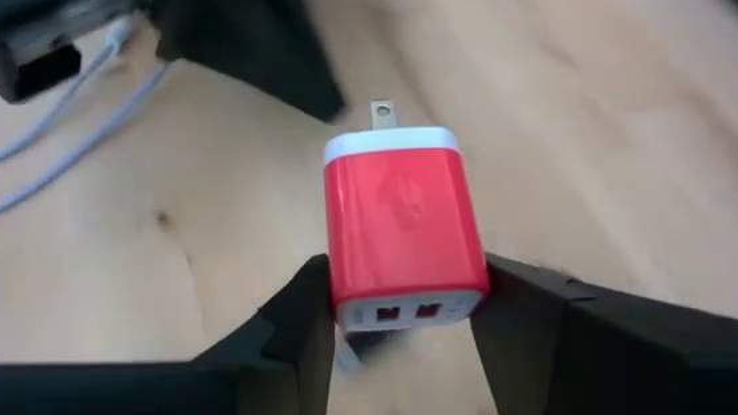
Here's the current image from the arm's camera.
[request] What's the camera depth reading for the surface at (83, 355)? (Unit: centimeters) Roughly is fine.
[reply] 17
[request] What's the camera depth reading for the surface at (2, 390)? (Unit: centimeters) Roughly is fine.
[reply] 3
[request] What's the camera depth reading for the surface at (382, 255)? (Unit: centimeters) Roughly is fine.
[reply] 8
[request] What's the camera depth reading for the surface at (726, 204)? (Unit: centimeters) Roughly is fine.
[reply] 20
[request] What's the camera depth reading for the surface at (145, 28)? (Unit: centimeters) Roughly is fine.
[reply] 23
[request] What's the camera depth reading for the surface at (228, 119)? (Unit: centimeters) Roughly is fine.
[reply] 21
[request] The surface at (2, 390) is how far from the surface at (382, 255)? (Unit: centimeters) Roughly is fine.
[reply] 6
